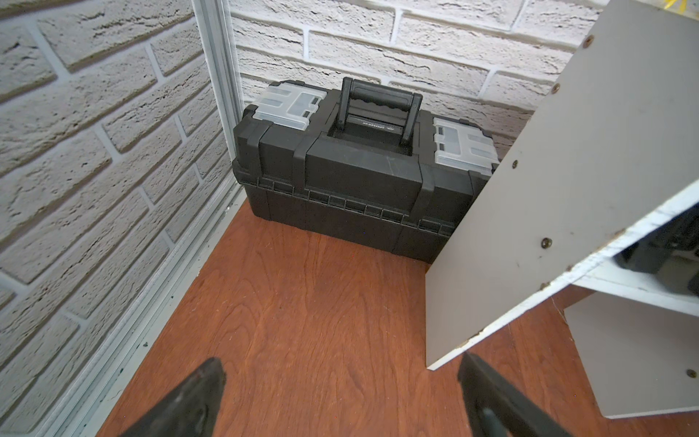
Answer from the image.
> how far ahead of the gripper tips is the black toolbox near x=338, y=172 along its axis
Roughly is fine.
Roughly 0.27 m ahead of the tips.
